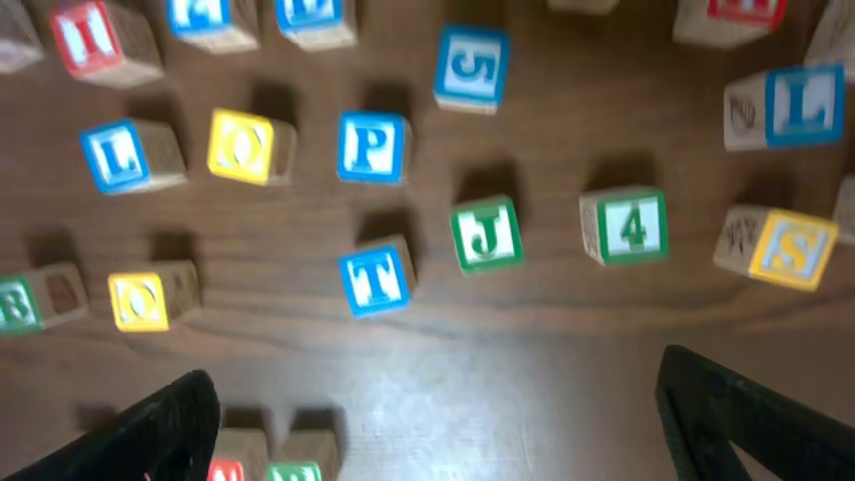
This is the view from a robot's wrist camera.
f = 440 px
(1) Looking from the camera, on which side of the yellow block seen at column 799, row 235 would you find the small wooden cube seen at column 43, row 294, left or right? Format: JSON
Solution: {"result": "left"}
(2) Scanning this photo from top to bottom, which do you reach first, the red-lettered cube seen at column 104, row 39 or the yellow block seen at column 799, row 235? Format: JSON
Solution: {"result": "the red-lettered cube"}
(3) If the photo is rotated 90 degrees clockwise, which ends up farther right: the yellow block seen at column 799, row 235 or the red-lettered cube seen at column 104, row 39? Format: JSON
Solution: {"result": "the red-lettered cube"}
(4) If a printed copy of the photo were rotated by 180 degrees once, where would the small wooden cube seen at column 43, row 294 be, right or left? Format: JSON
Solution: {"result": "right"}
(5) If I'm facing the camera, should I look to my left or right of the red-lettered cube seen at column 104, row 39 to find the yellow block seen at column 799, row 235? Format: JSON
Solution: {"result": "left"}
